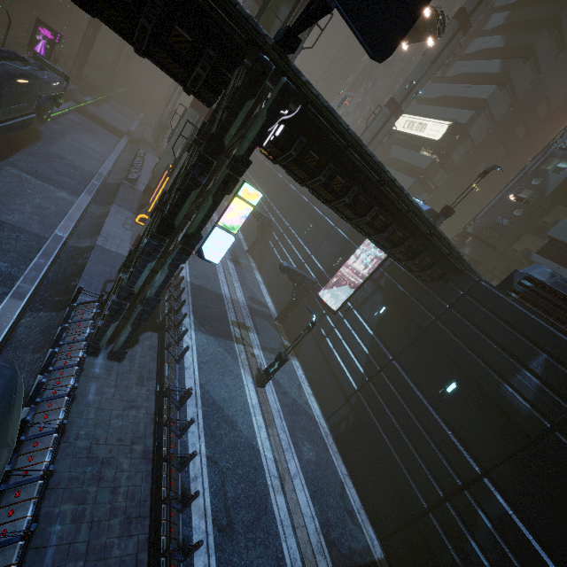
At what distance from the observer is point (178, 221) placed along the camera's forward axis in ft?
30.4

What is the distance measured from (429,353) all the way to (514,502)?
247 inches

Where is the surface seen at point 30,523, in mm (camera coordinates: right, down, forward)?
(-5618, 5323, 6297)

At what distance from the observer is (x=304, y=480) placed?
13211 millimetres

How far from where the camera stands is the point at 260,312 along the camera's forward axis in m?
23.7

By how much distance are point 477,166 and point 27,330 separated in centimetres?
4648

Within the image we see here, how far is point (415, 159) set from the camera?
35.6 meters

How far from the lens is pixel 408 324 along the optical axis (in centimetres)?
1614

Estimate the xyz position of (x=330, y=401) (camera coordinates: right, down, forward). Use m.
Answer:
(3.03, 7.55, 18.09)

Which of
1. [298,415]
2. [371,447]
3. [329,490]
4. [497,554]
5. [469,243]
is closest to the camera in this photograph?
[497,554]

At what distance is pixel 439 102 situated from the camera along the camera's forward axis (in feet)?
123

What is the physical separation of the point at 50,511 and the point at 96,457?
1.58m

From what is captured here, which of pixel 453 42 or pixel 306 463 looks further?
pixel 453 42

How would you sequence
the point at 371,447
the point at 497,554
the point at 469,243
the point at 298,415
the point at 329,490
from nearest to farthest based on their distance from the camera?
the point at 497,554, the point at 329,490, the point at 371,447, the point at 298,415, the point at 469,243

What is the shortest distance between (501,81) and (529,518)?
41406mm

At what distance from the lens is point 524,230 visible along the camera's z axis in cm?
2461

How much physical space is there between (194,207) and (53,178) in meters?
18.3

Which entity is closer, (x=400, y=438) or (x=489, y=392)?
(x=489, y=392)

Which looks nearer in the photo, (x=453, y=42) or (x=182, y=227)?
(x=182, y=227)

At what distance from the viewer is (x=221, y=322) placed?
62.4 ft

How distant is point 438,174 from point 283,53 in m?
35.4

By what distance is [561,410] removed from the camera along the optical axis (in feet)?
34.0

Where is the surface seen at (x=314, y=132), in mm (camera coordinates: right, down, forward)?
(910, -4496, 8438)
